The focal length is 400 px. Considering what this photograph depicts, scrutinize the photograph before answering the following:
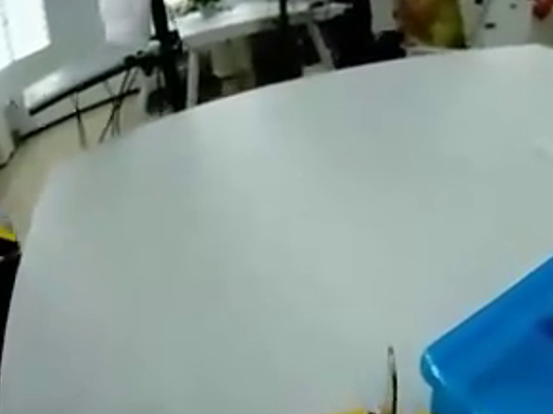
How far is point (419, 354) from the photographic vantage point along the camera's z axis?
21.1 centimetres

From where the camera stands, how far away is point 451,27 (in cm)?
163.2

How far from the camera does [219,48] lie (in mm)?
3025

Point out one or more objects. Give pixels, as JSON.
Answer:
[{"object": "tweezers", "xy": [392, 395]}]

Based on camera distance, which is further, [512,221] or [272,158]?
[272,158]

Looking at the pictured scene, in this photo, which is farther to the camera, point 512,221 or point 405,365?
point 512,221

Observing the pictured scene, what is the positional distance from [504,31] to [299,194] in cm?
312.1

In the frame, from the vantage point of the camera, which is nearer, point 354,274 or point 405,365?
point 405,365

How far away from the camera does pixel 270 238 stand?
1.082 feet

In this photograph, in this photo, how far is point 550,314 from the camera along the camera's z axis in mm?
190

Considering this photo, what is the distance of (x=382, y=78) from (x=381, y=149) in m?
0.286

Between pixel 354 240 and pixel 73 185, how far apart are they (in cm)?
40.6

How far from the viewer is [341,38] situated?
2267 millimetres

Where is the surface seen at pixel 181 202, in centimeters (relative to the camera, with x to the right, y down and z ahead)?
(-9.9, -0.5, 41.0)

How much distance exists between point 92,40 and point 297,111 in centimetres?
408.8

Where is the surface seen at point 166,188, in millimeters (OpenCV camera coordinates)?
(-124, -20, 439)

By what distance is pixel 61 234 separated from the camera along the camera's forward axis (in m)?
0.406

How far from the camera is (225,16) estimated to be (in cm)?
242.1
